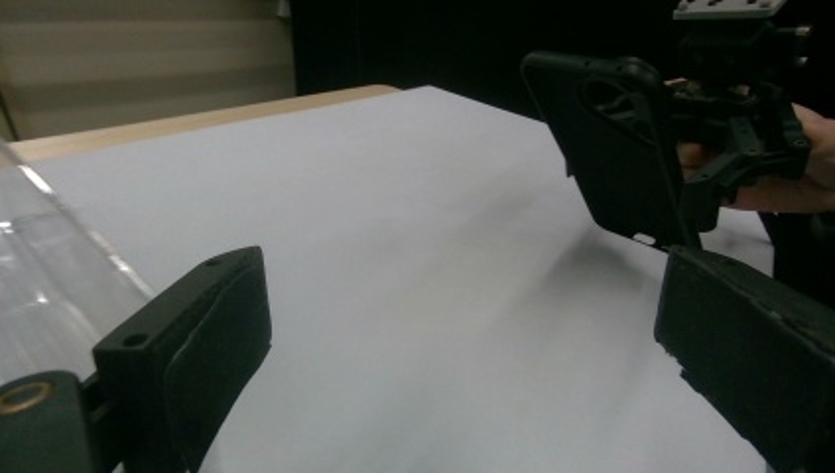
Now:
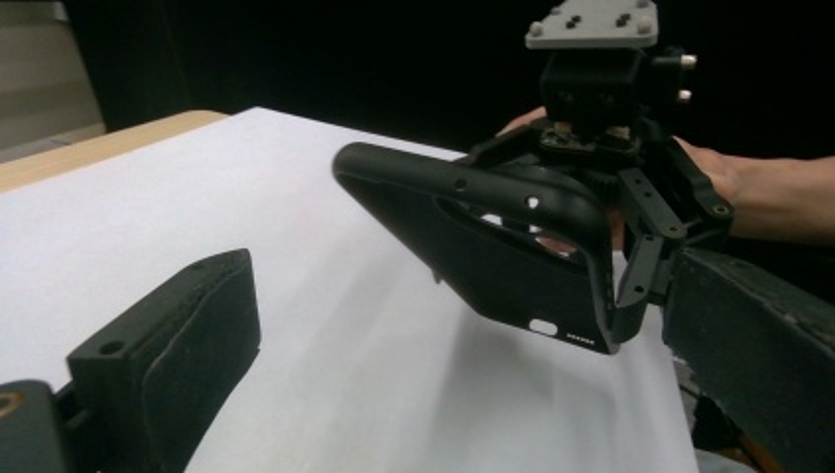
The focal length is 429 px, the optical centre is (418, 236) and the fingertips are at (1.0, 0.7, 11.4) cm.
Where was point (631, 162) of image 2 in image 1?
[742, 112]
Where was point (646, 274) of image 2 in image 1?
[715, 169]
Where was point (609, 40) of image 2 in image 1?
[736, 12]
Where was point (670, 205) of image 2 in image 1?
[760, 141]
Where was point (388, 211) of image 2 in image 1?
[546, 100]
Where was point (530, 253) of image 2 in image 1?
[635, 142]
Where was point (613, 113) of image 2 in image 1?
[733, 69]
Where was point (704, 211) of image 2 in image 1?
[787, 145]
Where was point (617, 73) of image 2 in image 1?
[741, 38]
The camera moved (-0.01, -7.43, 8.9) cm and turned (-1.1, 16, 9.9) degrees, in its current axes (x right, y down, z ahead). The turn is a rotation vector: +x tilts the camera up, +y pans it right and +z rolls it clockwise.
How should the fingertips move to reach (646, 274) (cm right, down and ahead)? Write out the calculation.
Match in image 1: (715, 169)
Lens distortion: small
With the camera's turn undone = (715, 169) rotated by (1.1, -16, -9.9) degrees = (551, 135)
Disparity in y = 135 - 274 = -139 px
Pixels from centre = 135 - 236 = -101 px
Depth = (focal length * move down - pixels from centre * move ahead) / disparity = (429 * (-7.43) - (-101) * 8.9) / (-139) = (-3187.47 - (-898.9)) / (-139) = -2288.57 / (-139) = 16.5 cm
Right of the camera = (x - centre x) * depth / focal length = (646 - 418) * 16.5 / 429 = 8.8 cm
Down from the camera = (y - centre y) * depth / focal length = (274 - 236) * 16.5 / 429 = 1.5 cm
Offset = (right, down, depth) - fingertips = (8.8, 1.5, 16.5) - (1.0, 0.7, 11.4) = (7.8, 0.8, 5.1) cm
Would the fingertips close on that exact spot? no
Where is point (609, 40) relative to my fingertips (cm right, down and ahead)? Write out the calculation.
Match in image 1: (736, 12)
Lens distortion: small
With the camera's turn undone = (736, 12) rotated by (1.1, -16, -9.9) degrees = (545, -4)
Disparity in x = 545 - 609 = -64 px
Pixels from centre = 545 - 418 = 127 px
Depth = (focal length * move right - pixels from centre * move ahead) / disparity = (429 * (-0.01) - 127 * 8.9) / (-64) = (-4.29 - 1130.3) / (-64) = -1134.59 / (-64) = 17.7 cm
Right of the camera ~ 8.0 cm
Down from the camera ~ -8.2 cm
Offset = (right, down, depth) - fingertips = (8.0, -8.2, 17.7) - (1.0, 0.7, 11.4) = (7.0, -8.9, 6.3) cm
Would the fingertips close on that exact spot? no
